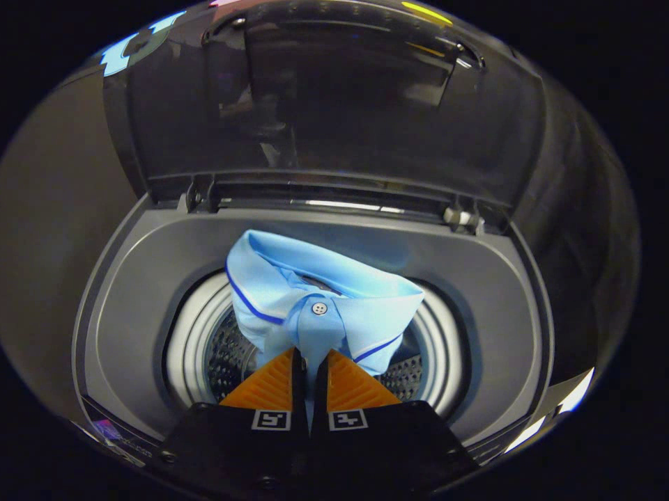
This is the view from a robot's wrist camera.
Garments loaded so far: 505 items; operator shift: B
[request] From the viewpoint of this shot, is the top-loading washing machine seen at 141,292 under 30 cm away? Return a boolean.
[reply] True
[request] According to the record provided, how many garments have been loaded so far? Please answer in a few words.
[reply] 505 items
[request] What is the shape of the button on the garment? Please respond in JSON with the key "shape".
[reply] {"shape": "round"}
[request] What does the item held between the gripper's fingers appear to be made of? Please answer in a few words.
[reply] Woven fabric
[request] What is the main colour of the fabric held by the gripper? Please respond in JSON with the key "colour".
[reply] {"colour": "light blue"}
